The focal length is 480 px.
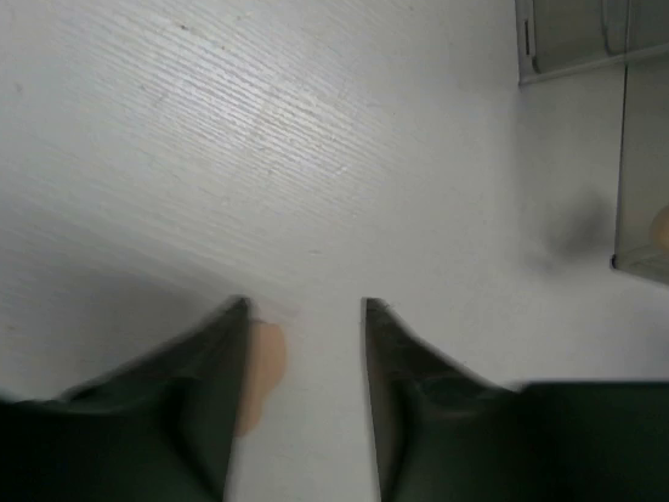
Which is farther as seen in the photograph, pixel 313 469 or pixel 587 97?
pixel 587 97

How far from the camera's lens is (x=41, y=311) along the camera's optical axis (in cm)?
21.1

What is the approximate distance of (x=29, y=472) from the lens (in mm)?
45

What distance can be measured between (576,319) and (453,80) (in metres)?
0.180

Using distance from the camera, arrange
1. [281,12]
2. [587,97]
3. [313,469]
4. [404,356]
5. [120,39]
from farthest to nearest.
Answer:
1. [587,97]
2. [313,469]
3. [281,12]
4. [120,39]
5. [404,356]

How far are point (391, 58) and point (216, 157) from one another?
0.105 meters

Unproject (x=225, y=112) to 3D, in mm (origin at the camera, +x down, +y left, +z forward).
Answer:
(-66, 52, 225)

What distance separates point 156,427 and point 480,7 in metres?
0.273

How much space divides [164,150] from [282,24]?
82 mm

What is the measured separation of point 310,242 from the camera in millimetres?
250

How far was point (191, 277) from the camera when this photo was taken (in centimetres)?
23.1

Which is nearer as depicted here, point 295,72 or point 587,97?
point 295,72

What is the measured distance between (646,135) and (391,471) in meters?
0.219

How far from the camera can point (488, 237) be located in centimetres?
28.8

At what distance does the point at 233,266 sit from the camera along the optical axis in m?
0.238

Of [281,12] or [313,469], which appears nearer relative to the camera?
[281,12]

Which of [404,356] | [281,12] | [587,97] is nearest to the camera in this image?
[404,356]

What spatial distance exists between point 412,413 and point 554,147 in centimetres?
27.4

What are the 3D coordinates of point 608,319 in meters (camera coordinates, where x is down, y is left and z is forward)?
(0.047, -0.191, 0.333)

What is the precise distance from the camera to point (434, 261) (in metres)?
0.277

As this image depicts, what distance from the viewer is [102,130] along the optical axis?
0.683 ft

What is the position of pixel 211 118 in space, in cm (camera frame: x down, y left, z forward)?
(-6.2, 5.8, 22.4)

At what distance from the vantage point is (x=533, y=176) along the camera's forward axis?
0.960 feet
